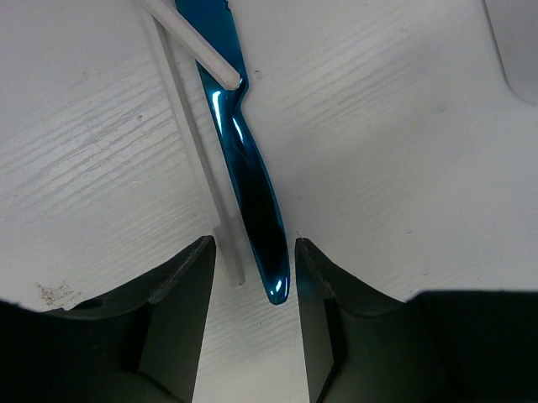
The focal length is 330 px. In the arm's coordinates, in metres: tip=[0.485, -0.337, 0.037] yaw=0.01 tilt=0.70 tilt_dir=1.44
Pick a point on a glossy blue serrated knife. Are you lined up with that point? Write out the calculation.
Glossy blue serrated knife: at (210, 17)
Going straight down, the gripper lands at: (253, 241)
Offset right in the image ≈ -0.017 m
Offset up in the image ≈ 0.094 m
Image right, in the arm's axes = (cos(yaw), sin(yaw)) = (cos(0.01), sin(0.01)) = (1.000, 0.010)
Image up, in the arm's axes = (-sin(yaw), cos(yaw)) = (-0.010, 1.000)
Move = offset right × image right + offset up × image up = -0.017 × (1.000, 0.010) + 0.094 × (-0.010, 1.000) = (-0.018, 0.094) m
Target = tip + move = (0.485, -0.337) + (-0.018, 0.094) = (0.467, -0.243) m
Distance to move = √((-0.018)² + 0.094²) = 0.096 m
Lined up (within 0.02 m)? 0.096 ≥ 0.02, so no
